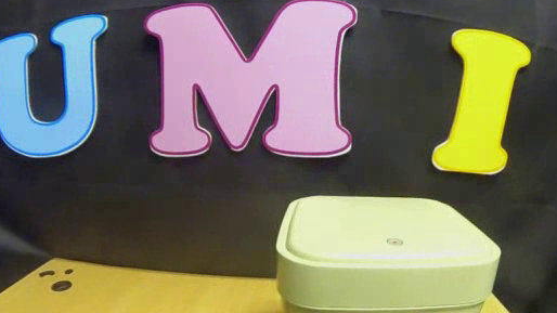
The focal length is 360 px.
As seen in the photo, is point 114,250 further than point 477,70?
Yes

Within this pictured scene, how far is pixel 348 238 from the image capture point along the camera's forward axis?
0.914 feet

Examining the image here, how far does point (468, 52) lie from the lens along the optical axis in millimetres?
492

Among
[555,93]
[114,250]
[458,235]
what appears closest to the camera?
[458,235]

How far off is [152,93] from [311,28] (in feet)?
0.942

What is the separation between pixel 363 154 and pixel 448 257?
0.349 metres

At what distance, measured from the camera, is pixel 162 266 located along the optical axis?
709mm

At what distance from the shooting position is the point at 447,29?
0.492m

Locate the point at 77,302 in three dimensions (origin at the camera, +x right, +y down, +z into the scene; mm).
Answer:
(-433, 327, 581)

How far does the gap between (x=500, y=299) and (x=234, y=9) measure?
0.868 meters

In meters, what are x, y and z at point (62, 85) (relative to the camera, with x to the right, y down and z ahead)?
(-0.407, -0.167, 0.554)

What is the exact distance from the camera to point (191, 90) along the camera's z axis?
0.554 m

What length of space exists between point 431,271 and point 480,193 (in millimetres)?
429

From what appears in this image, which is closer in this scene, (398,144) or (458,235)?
(458,235)

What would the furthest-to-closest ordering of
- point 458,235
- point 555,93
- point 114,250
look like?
point 114,250
point 555,93
point 458,235

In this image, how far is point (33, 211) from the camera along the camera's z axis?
0.672 metres

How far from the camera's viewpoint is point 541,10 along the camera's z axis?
1.483ft

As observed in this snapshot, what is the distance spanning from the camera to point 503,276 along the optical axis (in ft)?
1.987

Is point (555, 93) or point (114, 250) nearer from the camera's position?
point (555, 93)

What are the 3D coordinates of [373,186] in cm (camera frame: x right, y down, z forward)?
(16.4, 5.8, 58.5)

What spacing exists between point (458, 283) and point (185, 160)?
490 mm

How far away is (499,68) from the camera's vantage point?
1.613 feet

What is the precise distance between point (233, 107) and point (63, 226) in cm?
52.2
